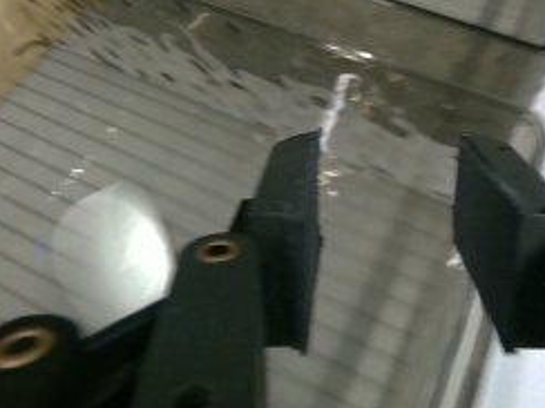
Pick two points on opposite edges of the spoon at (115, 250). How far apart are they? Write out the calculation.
Real size ≈ 4.5 cm
Edges: (58, 279), (161, 227)
Apparent size = √((161 - 58)² + (279 - 227)²) = 115 px
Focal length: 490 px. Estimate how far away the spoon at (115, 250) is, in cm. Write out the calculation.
Distance from the camera = focal length × real size / apparent size = 490 × 4.5 / 115 = 19.2 cm
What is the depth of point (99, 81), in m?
0.25
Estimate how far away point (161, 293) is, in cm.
19.3
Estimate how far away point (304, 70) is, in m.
0.18
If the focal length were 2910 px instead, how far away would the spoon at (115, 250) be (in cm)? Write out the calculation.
Distance from the camera = focal length × real size / apparent size = 2910 × 4.5 / 115 = 113.9 cm
